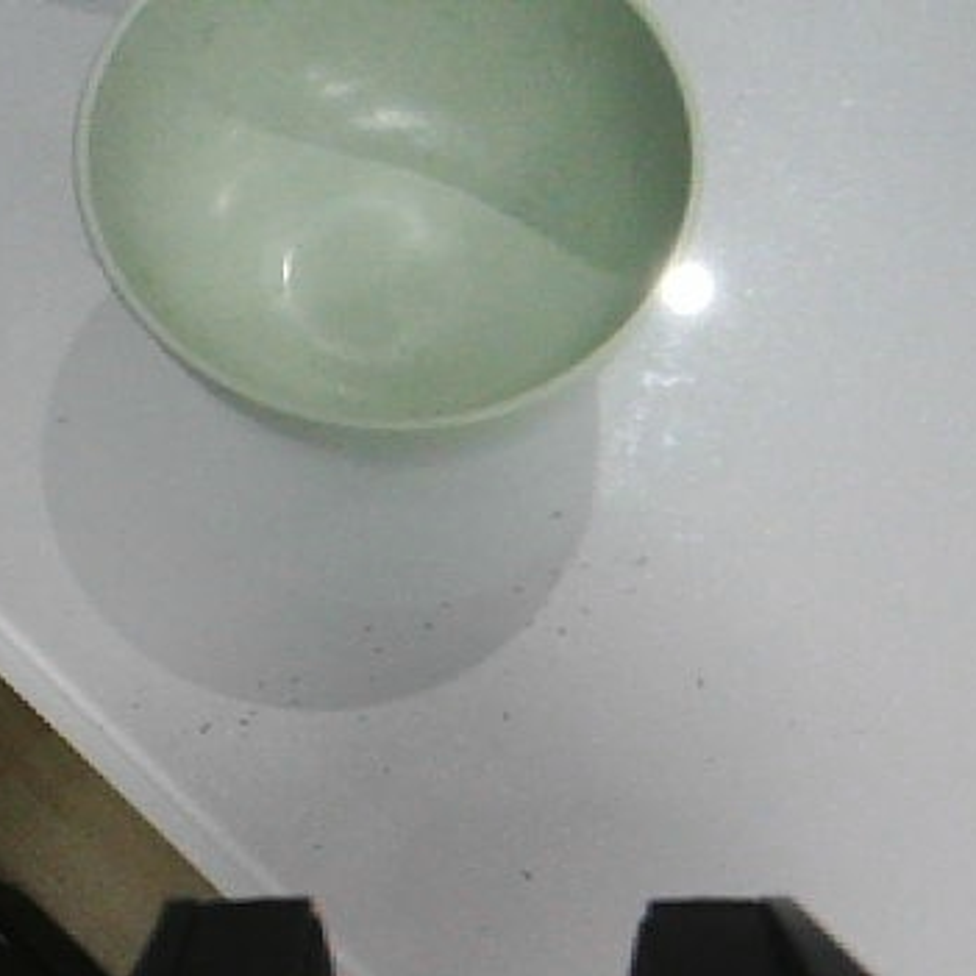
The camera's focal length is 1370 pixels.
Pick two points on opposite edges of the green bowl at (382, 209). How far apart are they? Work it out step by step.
Physical size ≈ 12.5 cm
Edges: (84, 214), (685, 214)
Size in pixels = 685 - 84 = 601 px
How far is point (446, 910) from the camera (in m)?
0.310
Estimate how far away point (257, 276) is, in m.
0.336
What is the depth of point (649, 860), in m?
0.315
